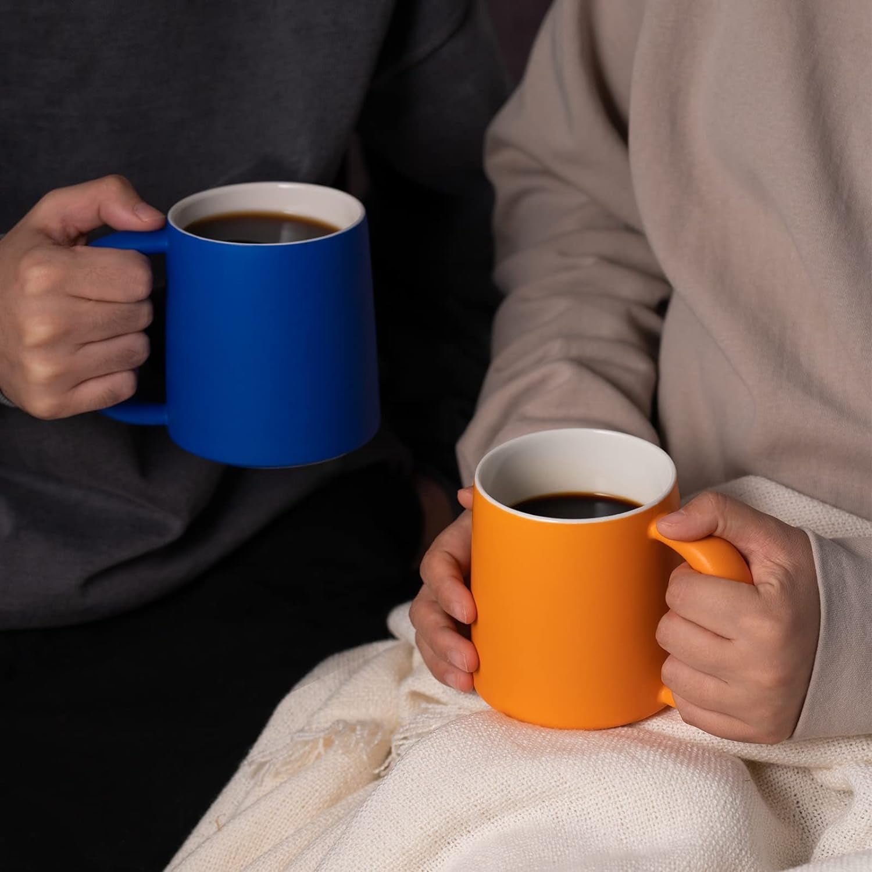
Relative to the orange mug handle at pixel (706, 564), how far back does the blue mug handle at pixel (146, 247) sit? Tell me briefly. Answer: My estimate is 126 mm.
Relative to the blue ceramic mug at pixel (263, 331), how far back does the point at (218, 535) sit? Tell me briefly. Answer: My estimate is 190 mm.
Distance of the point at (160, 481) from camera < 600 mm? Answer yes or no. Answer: No.
